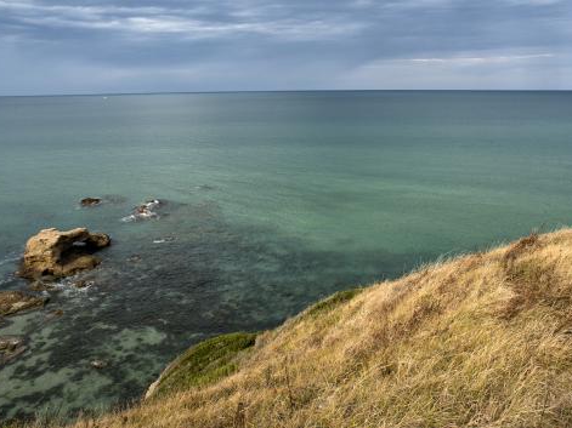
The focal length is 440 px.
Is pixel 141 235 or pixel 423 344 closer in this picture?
pixel 423 344

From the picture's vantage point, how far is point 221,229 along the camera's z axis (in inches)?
1677

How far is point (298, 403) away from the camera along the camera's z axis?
24.1 feet

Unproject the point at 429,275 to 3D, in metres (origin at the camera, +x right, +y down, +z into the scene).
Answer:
(5.34, 2.31, 16.01)

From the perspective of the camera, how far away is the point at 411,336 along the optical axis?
8712 mm

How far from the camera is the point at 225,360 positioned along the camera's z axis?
57.0 ft

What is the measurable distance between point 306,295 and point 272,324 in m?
4.05

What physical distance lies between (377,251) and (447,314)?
27139 mm

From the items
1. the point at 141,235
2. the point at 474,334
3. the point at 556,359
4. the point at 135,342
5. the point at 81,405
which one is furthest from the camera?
the point at 141,235

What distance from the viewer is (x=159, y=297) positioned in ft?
97.3

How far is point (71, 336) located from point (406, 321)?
22077mm

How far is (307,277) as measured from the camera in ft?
106

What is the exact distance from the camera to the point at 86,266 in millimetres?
34502

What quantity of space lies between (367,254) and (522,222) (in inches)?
682

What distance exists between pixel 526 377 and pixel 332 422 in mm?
2995

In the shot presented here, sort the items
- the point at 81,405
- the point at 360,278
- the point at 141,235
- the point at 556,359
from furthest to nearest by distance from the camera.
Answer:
the point at 141,235, the point at 360,278, the point at 81,405, the point at 556,359

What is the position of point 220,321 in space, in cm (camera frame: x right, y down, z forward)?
(-388, 649, 2673)

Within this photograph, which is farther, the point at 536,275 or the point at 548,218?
the point at 548,218

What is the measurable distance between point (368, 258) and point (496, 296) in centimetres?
2550

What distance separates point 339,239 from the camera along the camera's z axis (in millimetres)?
39219

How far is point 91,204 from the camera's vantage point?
52782 mm

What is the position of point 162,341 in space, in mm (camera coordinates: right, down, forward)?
(-6835, 7100, 25019)

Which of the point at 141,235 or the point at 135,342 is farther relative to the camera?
the point at 141,235
